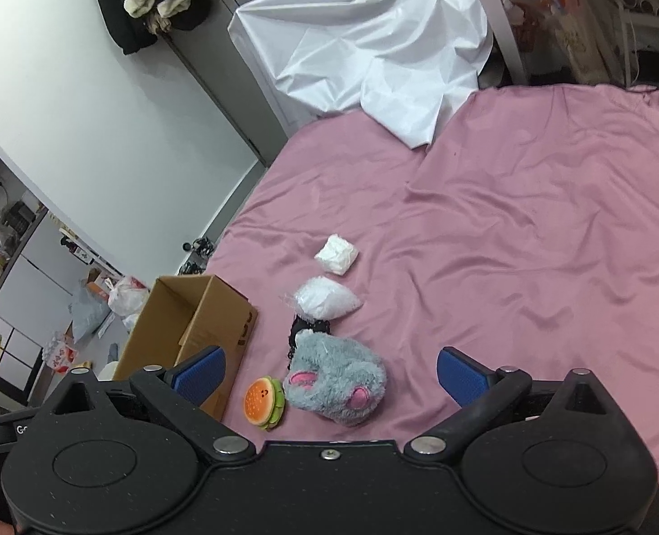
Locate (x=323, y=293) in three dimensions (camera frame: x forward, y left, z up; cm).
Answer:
(36.7, 0.7, -2.8)

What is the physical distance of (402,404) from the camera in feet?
0.88

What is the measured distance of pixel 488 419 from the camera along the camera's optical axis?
6.4 centimetres

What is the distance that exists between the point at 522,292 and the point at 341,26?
79.6cm

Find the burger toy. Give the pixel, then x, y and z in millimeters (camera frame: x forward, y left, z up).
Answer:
[264, 401], at (336, 70, -143)

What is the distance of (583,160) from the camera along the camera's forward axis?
314 mm

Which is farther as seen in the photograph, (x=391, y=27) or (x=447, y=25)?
(x=391, y=27)

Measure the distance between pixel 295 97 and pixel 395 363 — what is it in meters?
0.65

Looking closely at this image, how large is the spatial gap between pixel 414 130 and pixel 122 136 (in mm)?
1296

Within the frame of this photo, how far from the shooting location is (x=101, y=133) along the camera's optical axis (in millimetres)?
1100

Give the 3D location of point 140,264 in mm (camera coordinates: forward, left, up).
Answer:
(1351, 853, 13)

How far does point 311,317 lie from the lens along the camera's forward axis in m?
0.37

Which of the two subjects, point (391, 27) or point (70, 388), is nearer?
point (70, 388)

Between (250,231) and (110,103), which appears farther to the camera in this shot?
(110,103)

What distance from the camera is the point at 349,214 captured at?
0.48 metres

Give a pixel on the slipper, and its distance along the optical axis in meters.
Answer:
[336, 380], 0.265 meters

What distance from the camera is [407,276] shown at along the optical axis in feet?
1.18

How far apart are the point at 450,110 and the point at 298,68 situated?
400 millimetres

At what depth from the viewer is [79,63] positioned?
36.36 inches
